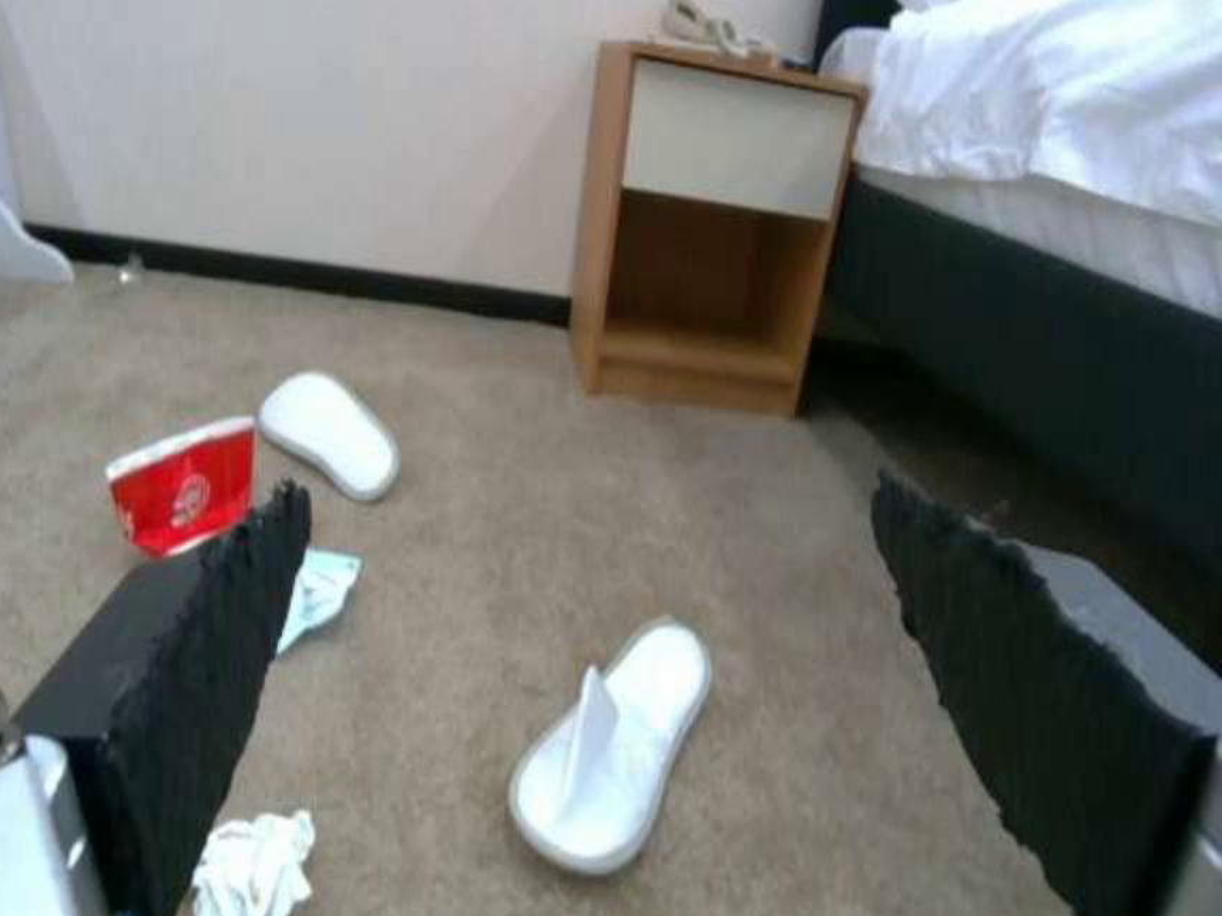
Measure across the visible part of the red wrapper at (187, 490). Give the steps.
True size ≈ 14.2 cm
Edges: (119, 513), (253, 468)
Size in pixels = √((253 − 119)² + (513 − 468)²) = 141 px
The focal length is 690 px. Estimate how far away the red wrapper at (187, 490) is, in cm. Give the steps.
Depth = focal length × true size ÷ size in pixels = 690 × 14.2 ÷ 141 = 69.5 cm
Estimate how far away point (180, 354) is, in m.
1.131
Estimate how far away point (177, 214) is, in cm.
139.2
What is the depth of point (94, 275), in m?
1.347
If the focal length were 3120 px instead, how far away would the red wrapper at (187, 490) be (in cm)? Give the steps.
Depth = focal length × true size ÷ size in pixels = 3120 × 14.2 ÷ 141 = 314.2 cm
